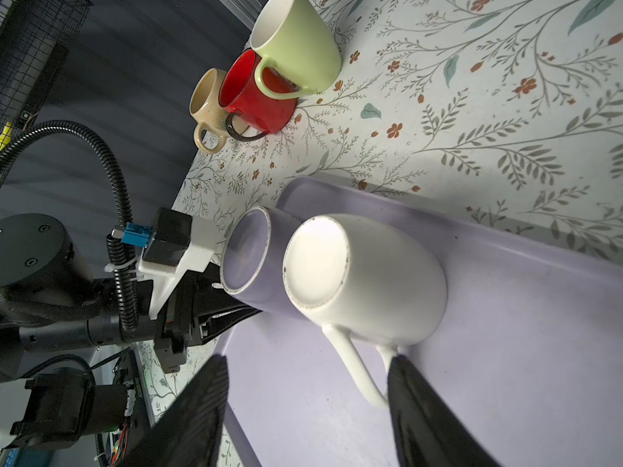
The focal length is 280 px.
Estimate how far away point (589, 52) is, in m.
0.196
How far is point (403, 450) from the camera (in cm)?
8.2
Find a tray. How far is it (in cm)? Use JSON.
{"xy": [574, 358], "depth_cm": 15.2}
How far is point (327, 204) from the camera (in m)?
0.316
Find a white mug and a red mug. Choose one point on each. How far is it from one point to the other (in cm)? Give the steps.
White mug: pixel (363, 280), depth ~ 15.6 cm
Red mug: pixel (265, 113), depth ~ 40.8 cm
Difference in the image plane ~ 18.9 cm
Depth difference = 40.8 - 15.6 = 25.2 cm
Total distance = sqrt(difference in the image plane**2 + depth difference**2) = sqrt(18.9**2 + 25.2**2) = 31.5 cm
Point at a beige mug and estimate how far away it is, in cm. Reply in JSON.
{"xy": [209, 114], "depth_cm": 46.4}
